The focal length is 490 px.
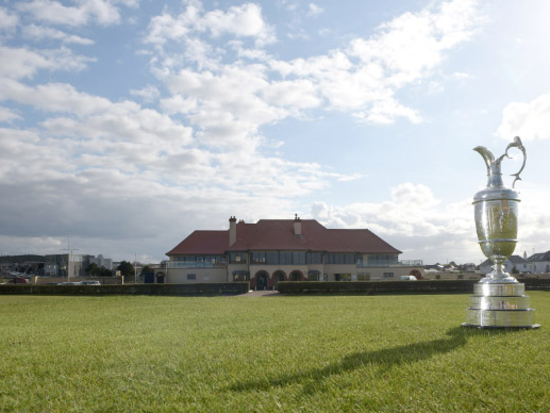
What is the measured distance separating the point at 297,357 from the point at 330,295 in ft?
98.6

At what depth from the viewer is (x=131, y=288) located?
3849 cm

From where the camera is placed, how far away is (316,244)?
5420cm

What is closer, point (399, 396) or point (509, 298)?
point (399, 396)

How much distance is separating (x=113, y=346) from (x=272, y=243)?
43.0 metres

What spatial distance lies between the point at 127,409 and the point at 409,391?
2.85 m

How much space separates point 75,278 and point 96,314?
60.2 m

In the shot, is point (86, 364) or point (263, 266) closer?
point (86, 364)

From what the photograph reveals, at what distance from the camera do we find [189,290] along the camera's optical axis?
3847 centimetres

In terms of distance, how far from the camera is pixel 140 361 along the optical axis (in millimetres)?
7405

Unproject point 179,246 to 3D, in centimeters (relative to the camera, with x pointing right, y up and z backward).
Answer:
(-1079, -454, -5634)

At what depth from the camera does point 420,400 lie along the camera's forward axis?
460 cm

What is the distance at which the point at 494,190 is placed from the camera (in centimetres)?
991

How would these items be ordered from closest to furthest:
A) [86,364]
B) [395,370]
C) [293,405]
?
1. [293,405]
2. [395,370]
3. [86,364]

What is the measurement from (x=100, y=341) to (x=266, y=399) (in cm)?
619

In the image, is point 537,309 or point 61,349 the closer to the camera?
point 61,349

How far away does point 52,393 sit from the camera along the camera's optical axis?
5.77m

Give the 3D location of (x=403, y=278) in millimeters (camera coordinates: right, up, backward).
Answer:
(13914, -7776, -52421)

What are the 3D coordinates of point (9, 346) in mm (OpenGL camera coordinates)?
(-5201, -2747, -9932)

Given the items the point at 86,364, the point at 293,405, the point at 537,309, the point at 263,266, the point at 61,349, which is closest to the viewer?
the point at 293,405

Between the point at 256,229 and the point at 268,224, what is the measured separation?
59.6 inches

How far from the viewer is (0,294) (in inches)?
1540

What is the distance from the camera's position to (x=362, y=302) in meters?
22.8
